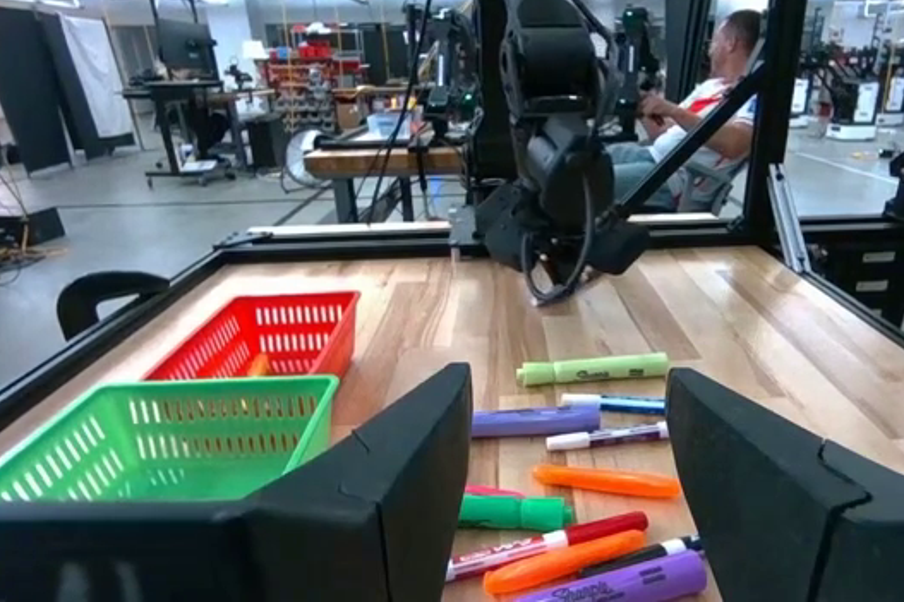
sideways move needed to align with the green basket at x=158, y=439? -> 251 millimetres to the left
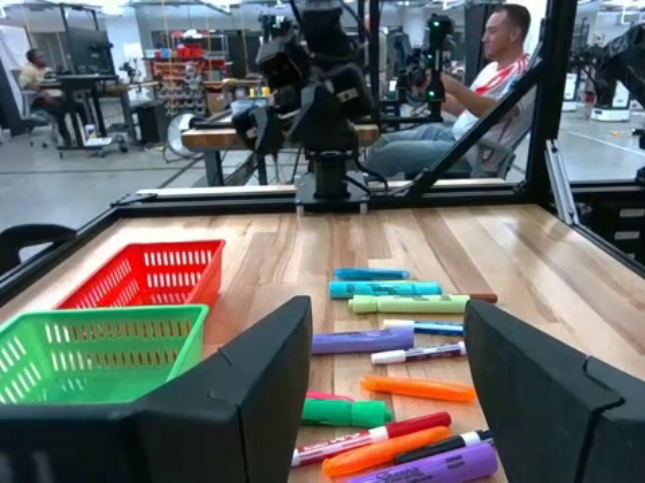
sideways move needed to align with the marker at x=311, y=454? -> 41 millimetres to the left
